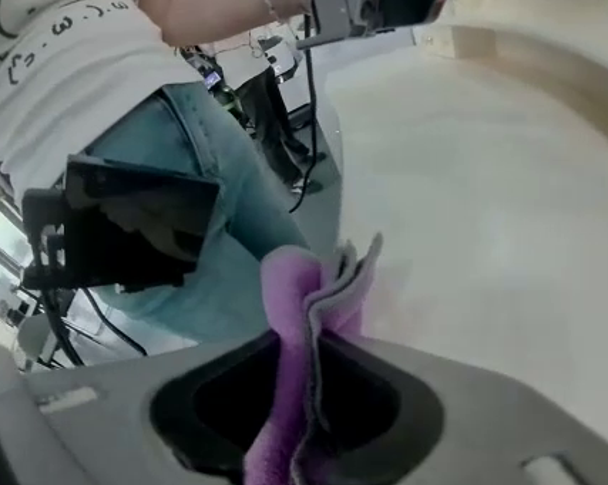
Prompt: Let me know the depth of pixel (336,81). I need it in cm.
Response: 49.5

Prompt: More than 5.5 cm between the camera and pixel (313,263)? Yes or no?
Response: yes

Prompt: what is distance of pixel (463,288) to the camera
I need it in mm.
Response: 119

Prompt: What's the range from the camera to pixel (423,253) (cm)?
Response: 14.3

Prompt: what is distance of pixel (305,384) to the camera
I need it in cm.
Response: 9.6

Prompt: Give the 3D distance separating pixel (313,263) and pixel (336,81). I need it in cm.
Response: 59.5

